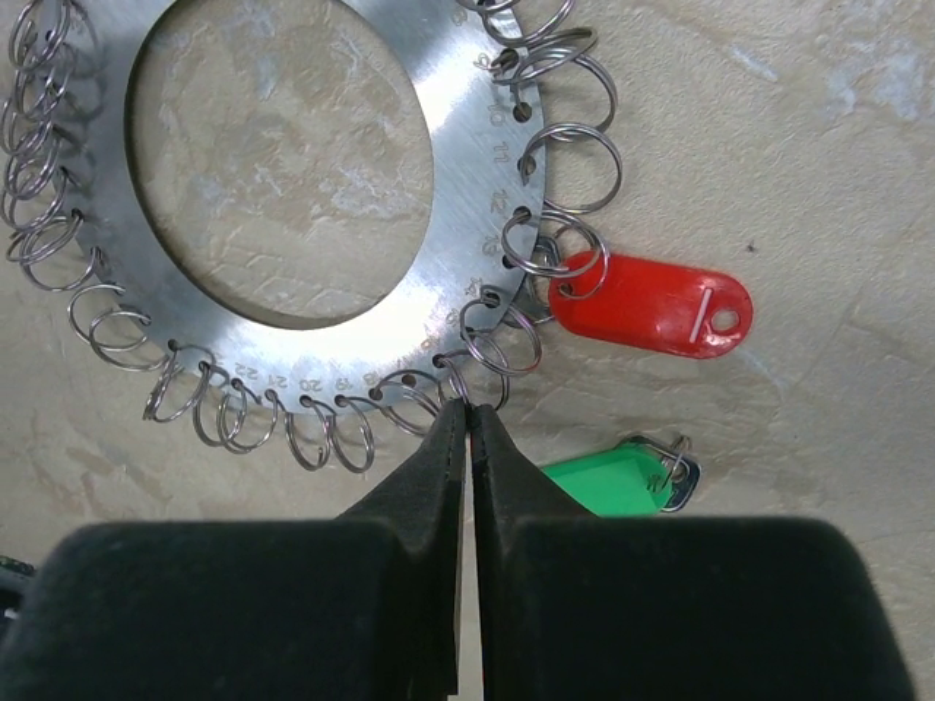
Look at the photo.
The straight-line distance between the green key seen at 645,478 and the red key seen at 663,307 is 49 mm.
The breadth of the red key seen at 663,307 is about 22 mm.
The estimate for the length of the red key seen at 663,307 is 49 mm.
